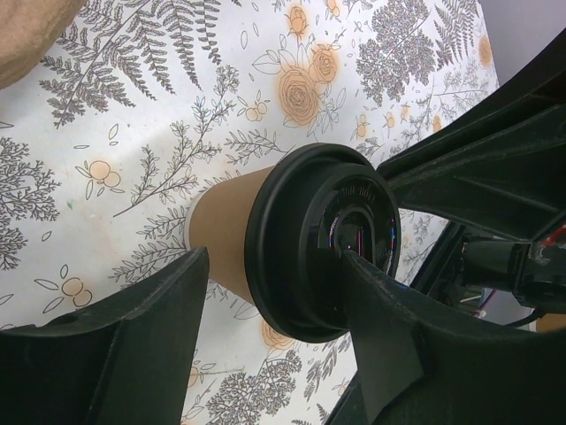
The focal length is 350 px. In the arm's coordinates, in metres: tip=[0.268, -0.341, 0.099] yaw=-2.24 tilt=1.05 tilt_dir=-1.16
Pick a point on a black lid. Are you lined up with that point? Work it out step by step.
Black lid: at (323, 203)
Going straight down, the gripper lands at: (272, 257)
Error right in the image ≈ 0.005 m
Error up in the image ≈ 0.023 m
Image right, in the arm's axes = (cos(yaw), sin(yaw)) = (cos(-2.24), sin(-2.24)) = (-0.620, -0.784)
Image up, in the arm's axes = (-sin(yaw), cos(yaw)) = (0.784, -0.620)
Move = error right × image right + error up × image up = 0.005 × (-0.620, -0.784) + 0.023 × (0.784, -0.620) = (0.015, -0.018) m
New position = tip + move = (0.268, -0.341) + (0.015, -0.018) = (0.283, -0.359) m
Distance to move = √(0.015² + (-0.018)²) = 0.023 m
Lined up (within 0.02 m)? 0.023 ≥ 0.02, so no
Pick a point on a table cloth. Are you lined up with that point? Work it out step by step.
Table cloth: at (157, 101)
Going straight down, the gripper lands at: (272, 257)
Error right in the image ≈ -0.022 m
Error up in the image ≈ 0.083 m
Image right, in the arm's axes = (cos(yaw), sin(yaw)) = (cos(-2.24), sin(-2.24)) = (-0.620, -0.784)
Image up, in the arm's axes = (-sin(yaw), cos(yaw)) = (0.784, -0.620)
Move = error right × image right + error up × image up = -0.022 × (-0.620, -0.784) + 0.083 × (0.784, -0.620) = (0.079, -0.034) m
New position = tip + move = (0.268, -0.341) + (0.079, -0.034) = (0.347, -0.375) m
Distance to move = √(0.079² + (-0.034)²) = 0.086 m
Lined up (within 0.02 m)? 0.086 ≥ 0.02, so no
